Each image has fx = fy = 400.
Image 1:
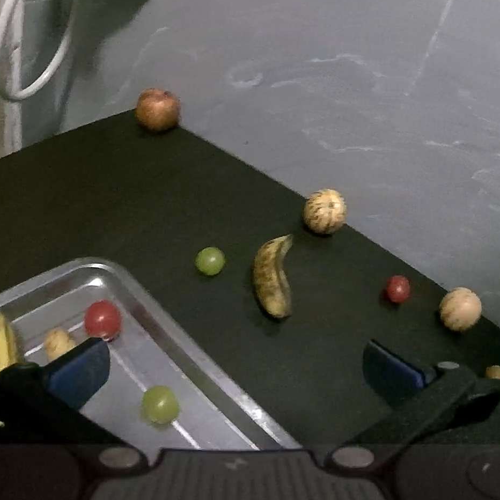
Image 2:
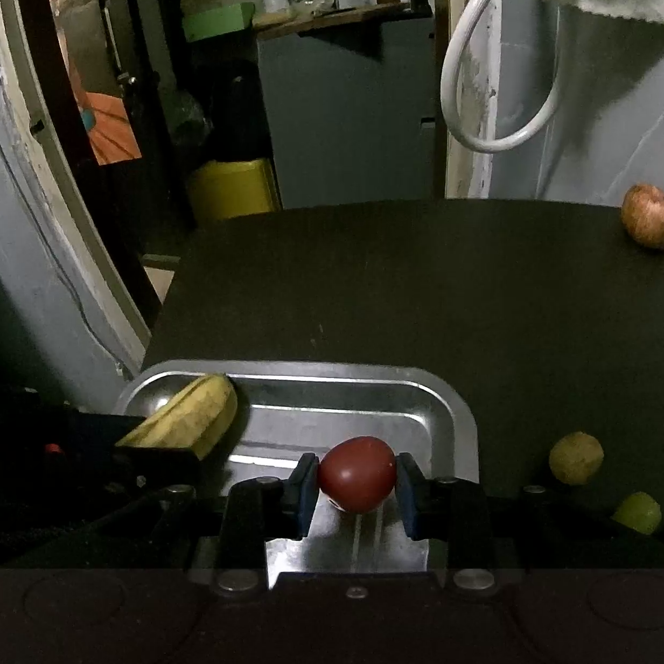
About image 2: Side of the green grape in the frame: right.
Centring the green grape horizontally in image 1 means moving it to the right.
